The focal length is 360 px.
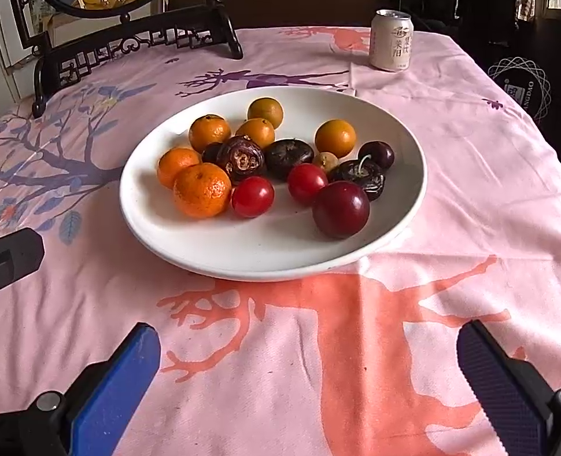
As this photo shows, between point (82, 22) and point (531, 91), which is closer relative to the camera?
point (531, 91)

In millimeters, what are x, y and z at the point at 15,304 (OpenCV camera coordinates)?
(-223, 64, 232)

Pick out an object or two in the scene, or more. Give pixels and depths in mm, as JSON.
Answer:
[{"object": "drink can", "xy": [392, 40], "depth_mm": 450}, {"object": "white plate", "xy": [257, 257], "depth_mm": 247}, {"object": "dark red plum", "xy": [339, 209], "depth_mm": 236}]

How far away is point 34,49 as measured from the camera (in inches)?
18.76

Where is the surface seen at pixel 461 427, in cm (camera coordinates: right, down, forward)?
(9.8, 11.2, 15.6)

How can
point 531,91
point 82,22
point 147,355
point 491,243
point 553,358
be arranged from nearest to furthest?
point 147,355, point 553,358, point 491,243, point 531,91, point 82,22

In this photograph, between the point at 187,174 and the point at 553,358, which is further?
the point at 187,174

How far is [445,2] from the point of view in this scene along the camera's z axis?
2.971 feet

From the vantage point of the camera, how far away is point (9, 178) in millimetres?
367

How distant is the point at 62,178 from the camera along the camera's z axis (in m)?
0.343

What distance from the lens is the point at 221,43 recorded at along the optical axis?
1.982ft

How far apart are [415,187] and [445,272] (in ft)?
0.219

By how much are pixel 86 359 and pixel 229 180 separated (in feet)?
0.555

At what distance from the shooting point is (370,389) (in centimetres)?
18.1

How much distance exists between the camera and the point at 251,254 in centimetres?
24.9

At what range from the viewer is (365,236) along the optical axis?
247 millimetres

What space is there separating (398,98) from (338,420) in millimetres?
365

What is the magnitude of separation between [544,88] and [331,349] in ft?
4.384
